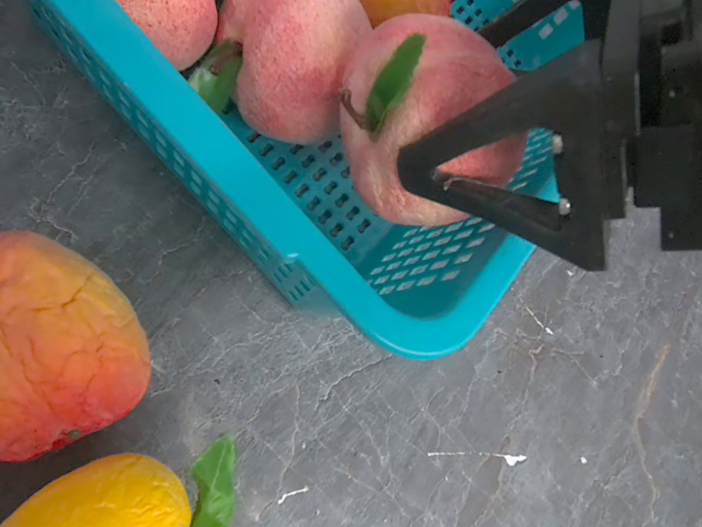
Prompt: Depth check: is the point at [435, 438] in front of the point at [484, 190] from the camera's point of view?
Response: no

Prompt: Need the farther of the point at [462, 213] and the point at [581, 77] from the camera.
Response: the point at [462, 213]

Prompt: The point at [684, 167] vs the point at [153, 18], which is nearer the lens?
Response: the point at [684, 167]

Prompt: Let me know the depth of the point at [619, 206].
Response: 170 mm

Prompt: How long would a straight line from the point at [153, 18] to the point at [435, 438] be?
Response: 228 mm

